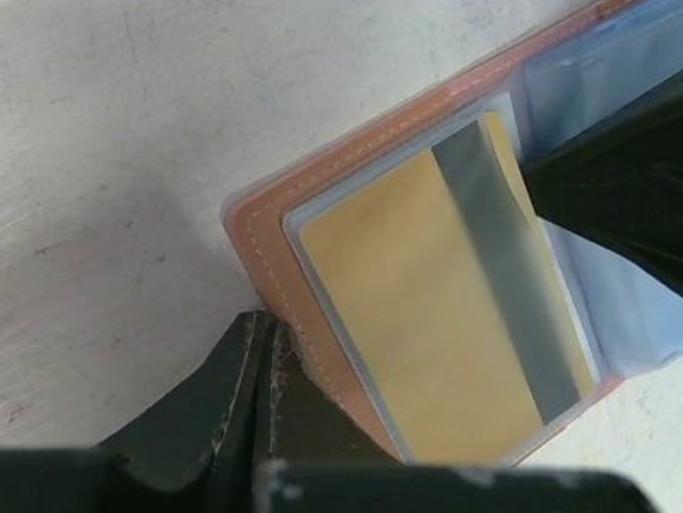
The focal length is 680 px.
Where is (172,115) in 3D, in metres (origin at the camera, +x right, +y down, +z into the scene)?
(-0.033, -0.028, 0.131)

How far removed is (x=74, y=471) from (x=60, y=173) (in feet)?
0.340

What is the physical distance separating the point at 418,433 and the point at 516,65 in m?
0.091

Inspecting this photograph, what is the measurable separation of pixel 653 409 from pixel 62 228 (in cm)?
18.3

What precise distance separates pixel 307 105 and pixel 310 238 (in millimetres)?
28

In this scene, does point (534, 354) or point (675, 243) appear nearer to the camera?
point (675, 243)

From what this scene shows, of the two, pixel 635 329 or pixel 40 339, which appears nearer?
pixel 40 339

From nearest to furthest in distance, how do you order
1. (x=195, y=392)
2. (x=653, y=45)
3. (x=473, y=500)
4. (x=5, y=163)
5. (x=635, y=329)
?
(x=473, y=500) < (x=195, y=392) < (x=5, y=163) < (x=653, y=45) < (x=635, y=329)

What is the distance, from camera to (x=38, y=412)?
0.135 m

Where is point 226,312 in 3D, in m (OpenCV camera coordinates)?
(-0.025, 0.012, 0.147)

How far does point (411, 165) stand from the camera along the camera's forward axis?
0.152m

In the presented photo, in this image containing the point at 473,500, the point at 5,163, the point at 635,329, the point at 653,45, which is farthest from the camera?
the point at 635,329

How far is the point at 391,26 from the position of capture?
0.145 m

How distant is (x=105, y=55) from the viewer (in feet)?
0.402

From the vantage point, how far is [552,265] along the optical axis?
0.569 feet

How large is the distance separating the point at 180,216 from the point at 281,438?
6.8 centimetres

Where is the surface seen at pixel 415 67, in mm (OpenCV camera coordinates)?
(16, -42, 150)

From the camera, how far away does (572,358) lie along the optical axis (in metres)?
0.184

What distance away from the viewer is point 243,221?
142 millimetres

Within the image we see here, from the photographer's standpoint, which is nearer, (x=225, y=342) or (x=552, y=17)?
(x=225, y=342)

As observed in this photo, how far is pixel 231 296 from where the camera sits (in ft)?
0.481

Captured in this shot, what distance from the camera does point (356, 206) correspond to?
0.148 metres

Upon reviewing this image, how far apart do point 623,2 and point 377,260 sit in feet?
0.284
